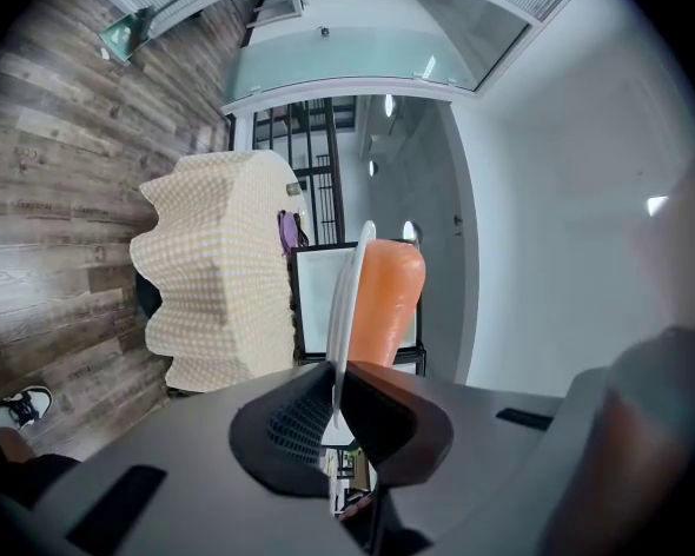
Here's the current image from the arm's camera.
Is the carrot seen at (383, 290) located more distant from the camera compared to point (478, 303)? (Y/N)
N

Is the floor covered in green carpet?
No, it isn't.

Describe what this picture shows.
A gripper holds an orange carrot-like object and a white plate-like object in a room with a checked cloth over a table and a wood-look floor.

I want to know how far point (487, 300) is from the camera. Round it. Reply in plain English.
That's 52 inches.

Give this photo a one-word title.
Gripping

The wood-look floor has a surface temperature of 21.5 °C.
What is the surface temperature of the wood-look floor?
The wood-look floor's surface temperature is 21.5 °C.

